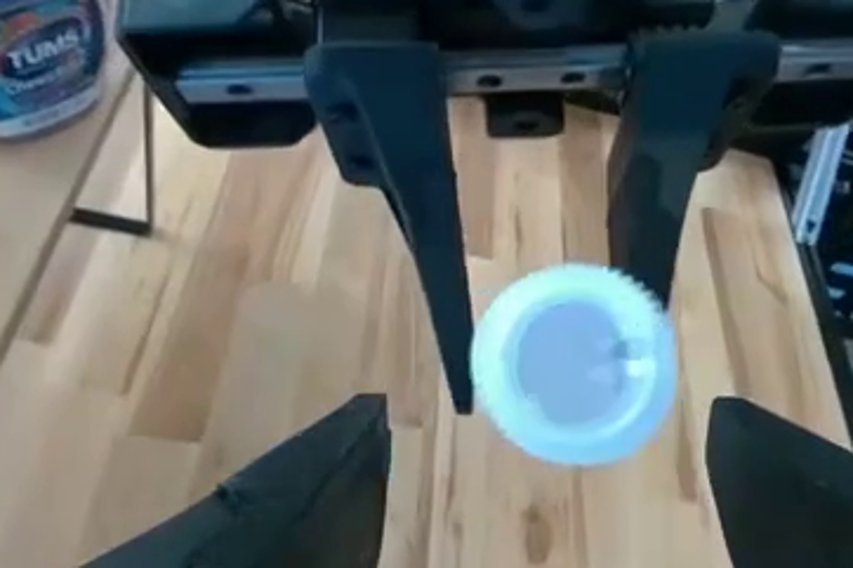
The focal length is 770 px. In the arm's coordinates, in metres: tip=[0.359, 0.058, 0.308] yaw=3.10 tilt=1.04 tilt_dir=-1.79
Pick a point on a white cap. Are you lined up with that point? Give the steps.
White cap: at (571, 352)
Where the gripper would land if it went straight down: (565, 434)
Gap right in the image ~ -0.001 m
Gap up in the image ~ 0.009 m
Image right, in the arm's axes = (cos(yaw), sin(yaw)) = (cos(3.10), sin(3.10)) = (-0.999, 0.042)
Image up, in the arm's axes = (-sin(yaw), cos(yaw)) = (-0.042, -0.999)
Move = gap right * image right + gap up * image up = -0.001 * (-0.999, 0.042) + 0.009 * (-0.042, -0.999) = (0.001, -0.009) m
Target = tip + move = (0.359, 0.058) + (0.001, -0.009) = (0.360, 0.049) m
Length of the move = sqrt(0.001**2 + (-0.009)**2) = 0.009 m
Lined up (within 0.02 m)? 0.009 < 0.02, so yes
